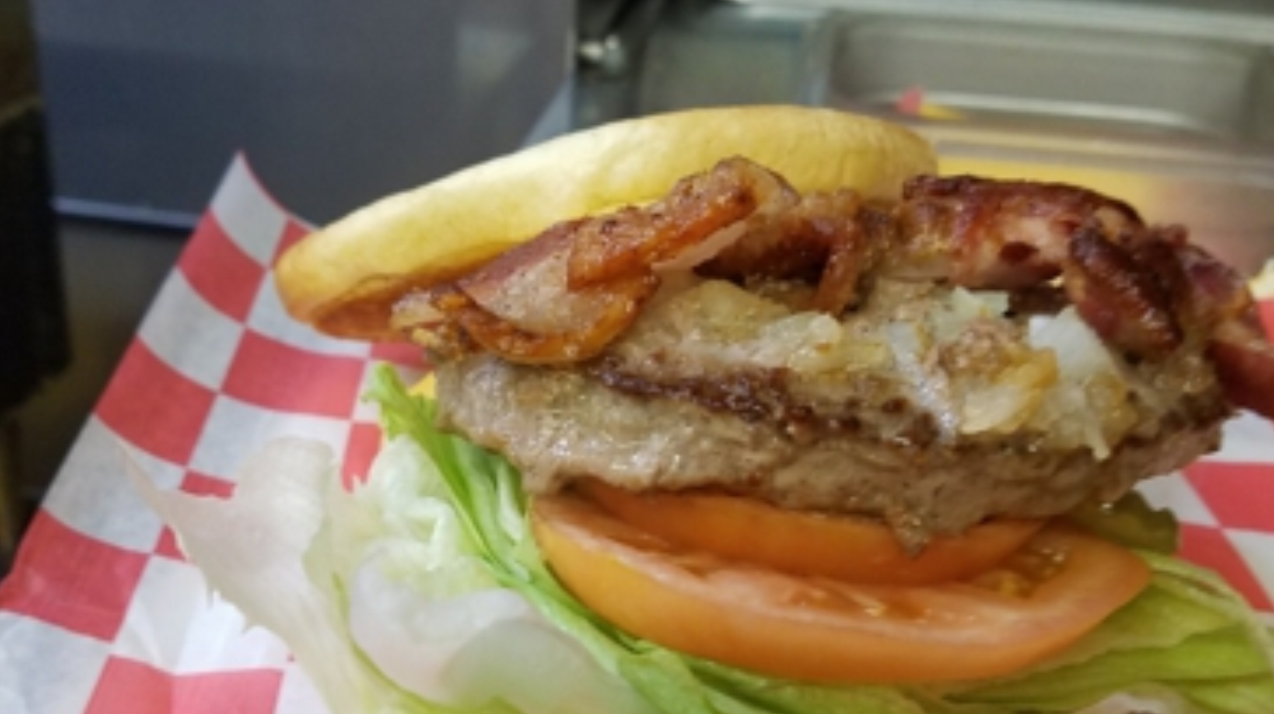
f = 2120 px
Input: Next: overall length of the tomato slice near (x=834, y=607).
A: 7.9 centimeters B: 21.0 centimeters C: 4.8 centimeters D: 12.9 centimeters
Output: A: 7.9 centimeters
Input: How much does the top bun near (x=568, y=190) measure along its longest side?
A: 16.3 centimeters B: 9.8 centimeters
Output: B: 9.8 centimeters
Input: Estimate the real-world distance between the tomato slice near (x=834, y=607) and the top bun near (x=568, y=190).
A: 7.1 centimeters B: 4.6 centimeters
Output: A: 7.1 centimeters
